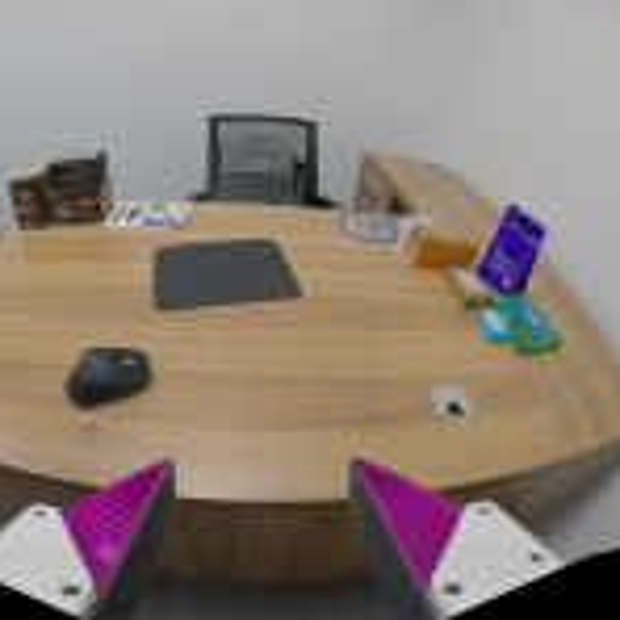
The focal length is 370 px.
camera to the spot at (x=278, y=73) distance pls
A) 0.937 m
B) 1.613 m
B) 1.613 m
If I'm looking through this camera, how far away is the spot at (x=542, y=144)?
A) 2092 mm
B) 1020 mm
B) 1020 mm
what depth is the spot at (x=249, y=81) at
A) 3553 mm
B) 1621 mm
B) 1621 mm
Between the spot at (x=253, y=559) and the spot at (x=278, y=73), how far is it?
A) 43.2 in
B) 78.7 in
B) 78.7 in
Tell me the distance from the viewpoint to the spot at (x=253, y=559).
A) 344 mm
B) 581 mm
B) 581 mm
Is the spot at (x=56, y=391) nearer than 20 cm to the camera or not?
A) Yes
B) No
B) No
